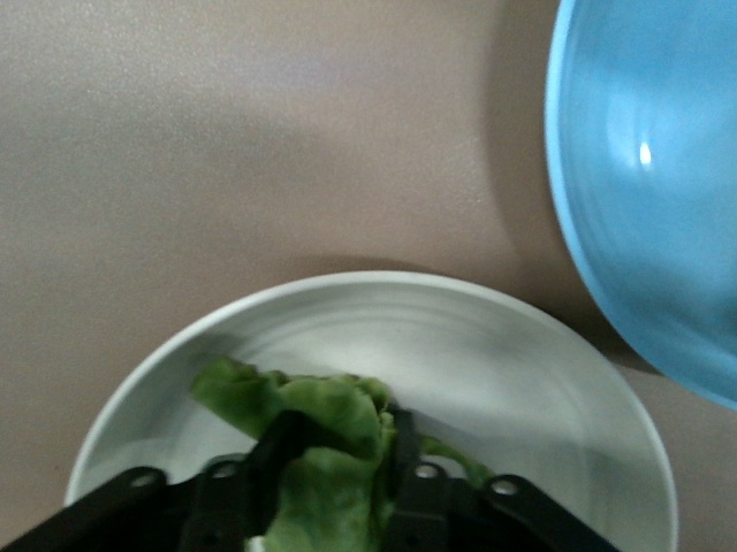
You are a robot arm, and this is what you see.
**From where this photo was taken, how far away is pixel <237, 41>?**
Depth: 134 millimetres.

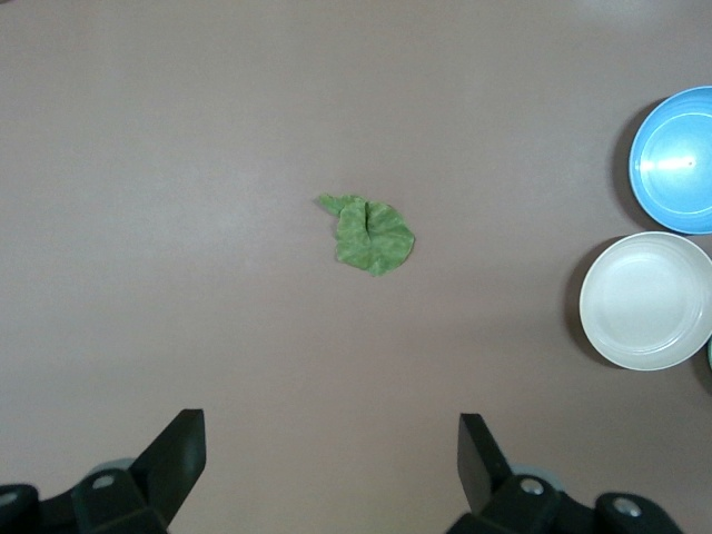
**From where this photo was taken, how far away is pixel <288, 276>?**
Depth: 637 millimetres.

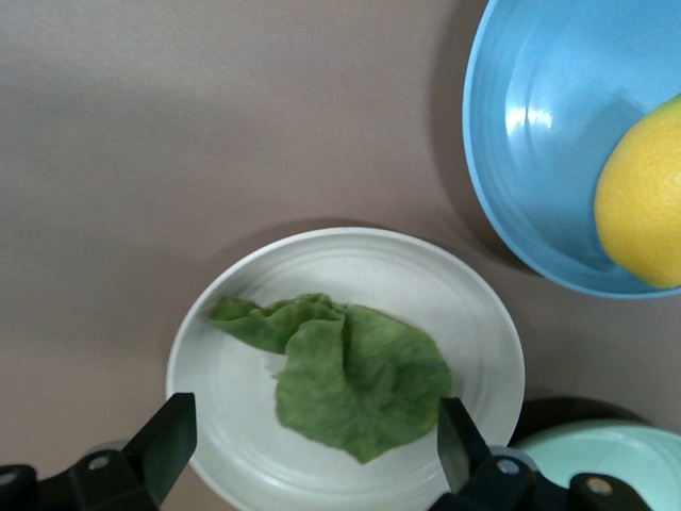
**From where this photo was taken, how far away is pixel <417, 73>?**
Depth: 205 millimetres.

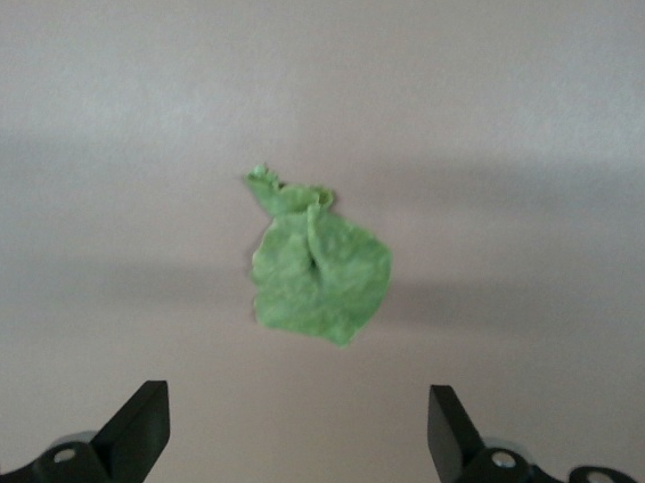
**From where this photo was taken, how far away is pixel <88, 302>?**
Depth: 332 millimetres.

